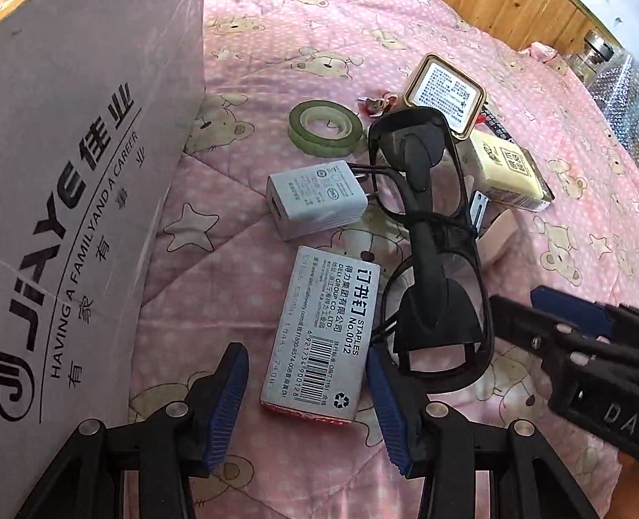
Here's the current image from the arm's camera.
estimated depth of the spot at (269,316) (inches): 5.3
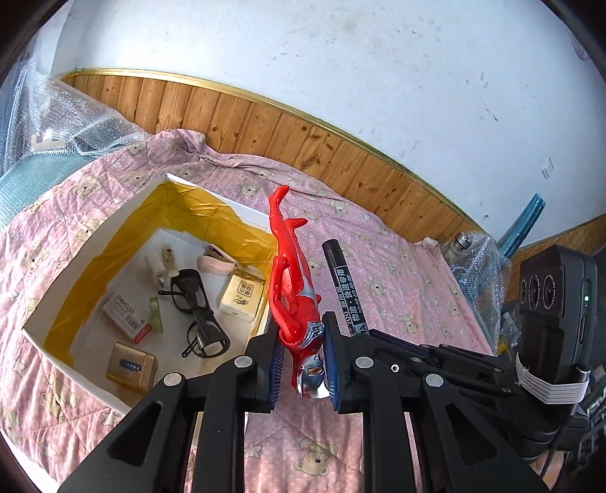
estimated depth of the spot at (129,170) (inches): 15.8
